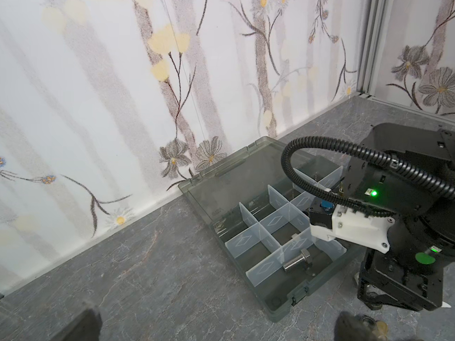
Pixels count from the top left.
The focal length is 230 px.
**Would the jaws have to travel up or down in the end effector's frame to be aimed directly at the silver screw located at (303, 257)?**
down

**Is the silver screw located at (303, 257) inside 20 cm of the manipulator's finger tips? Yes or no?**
no

